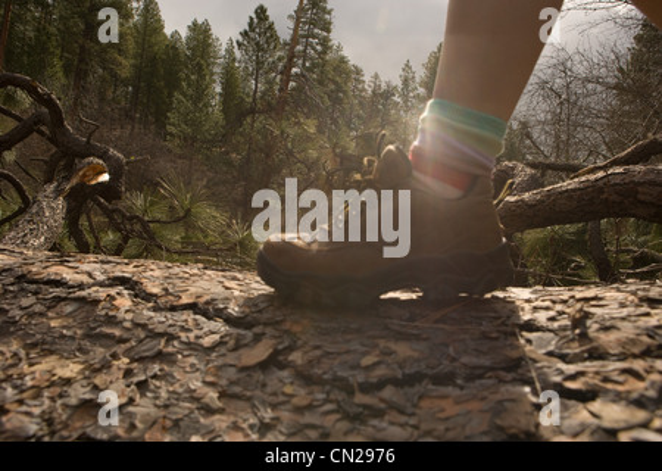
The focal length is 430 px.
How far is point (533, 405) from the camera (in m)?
0.32
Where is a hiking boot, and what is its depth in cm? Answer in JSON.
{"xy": [431, 255], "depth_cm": 49.3}
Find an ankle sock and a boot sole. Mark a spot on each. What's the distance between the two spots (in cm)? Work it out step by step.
Ankle sock: pixel (456, 146), depth ≈ 49.3 cm
Boot sole: pixel (396, 278), depth ≈ 48.4 cm
Difference across the image ≈ 16.6 cm
Depth difference = 49.3 - 48.4 = 0.9 cm
Distance = √(difference across the image² + depth difference²) = √(16.6² + 0.9²) = 16.6 cm
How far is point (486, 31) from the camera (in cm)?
46.4
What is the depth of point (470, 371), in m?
0.37
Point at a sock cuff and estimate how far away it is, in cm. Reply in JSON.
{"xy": [465, 118], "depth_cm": 49.0}
